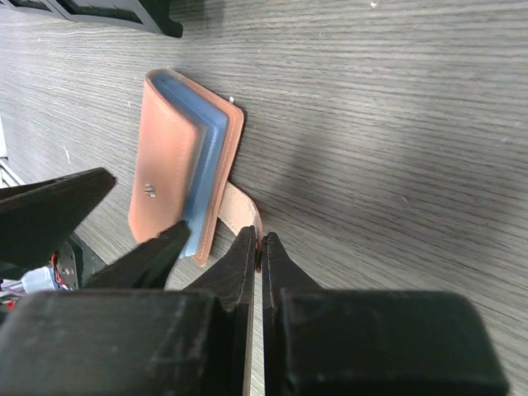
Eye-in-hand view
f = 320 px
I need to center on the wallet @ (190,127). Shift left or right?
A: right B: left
B
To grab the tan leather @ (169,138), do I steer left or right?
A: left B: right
A
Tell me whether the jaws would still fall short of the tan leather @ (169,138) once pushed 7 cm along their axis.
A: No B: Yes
A
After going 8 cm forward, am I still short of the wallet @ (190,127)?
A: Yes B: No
B
